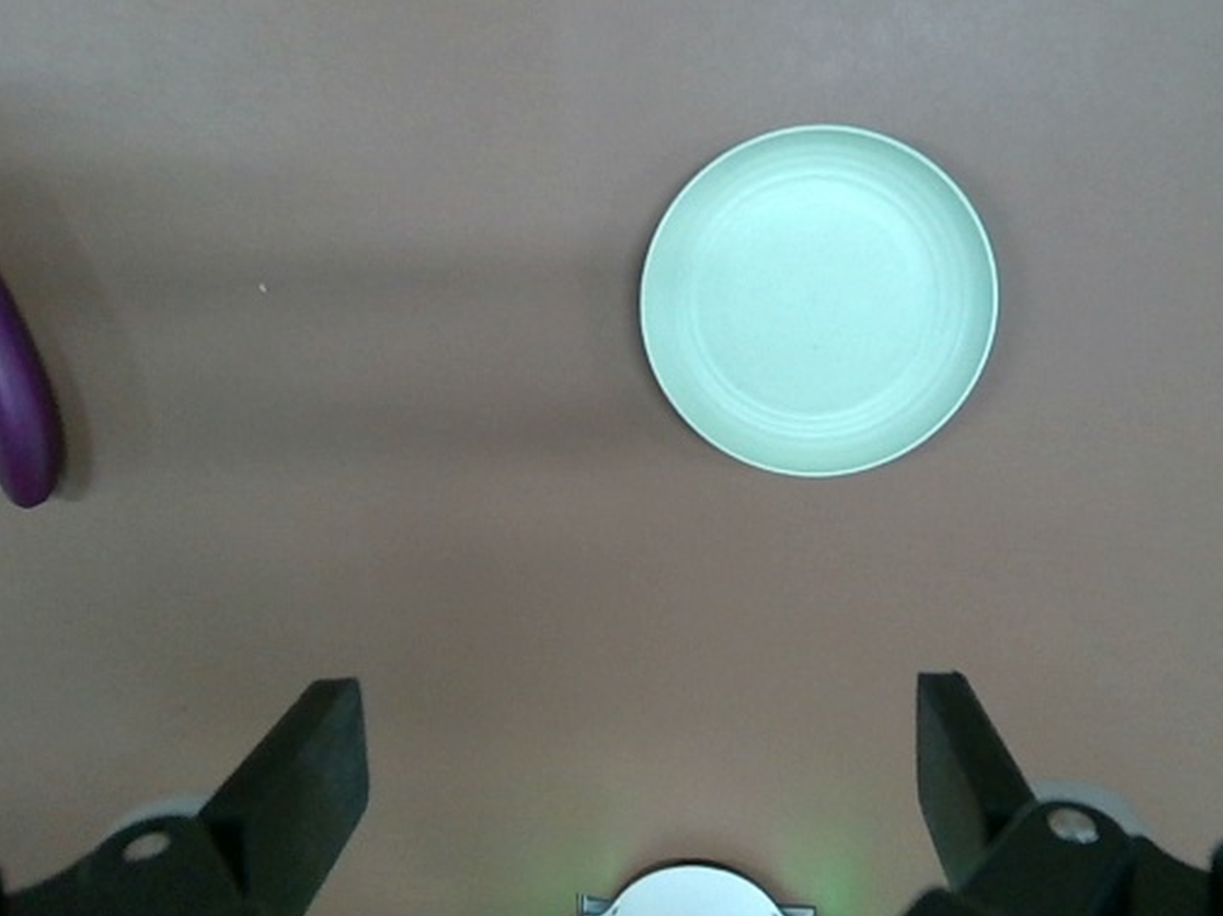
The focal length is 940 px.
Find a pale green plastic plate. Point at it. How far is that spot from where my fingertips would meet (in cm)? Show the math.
Where the fingertips would meet: pixel (641, 691), depth ≈ 16.4 cm
Pale green plastic plate: pixel (819, 304), depth ≈ 60.2 cm
Forward = object depth − fingertip depth = 60.2 − 16.4 = 43.8 cm
Right of the fingertips ≈ 8.5 cm
Down from the fingertips ≈ -8.9 cm
Total distance = √(forward² + right² + down²) = √(43.8² + 8.5² + (-8.9)²) = 45.5 cm
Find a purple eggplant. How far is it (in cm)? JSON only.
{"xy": [6, 371], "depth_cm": 60.8}
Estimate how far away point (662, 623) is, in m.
0.67
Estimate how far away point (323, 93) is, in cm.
59.6
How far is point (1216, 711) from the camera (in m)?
0.66
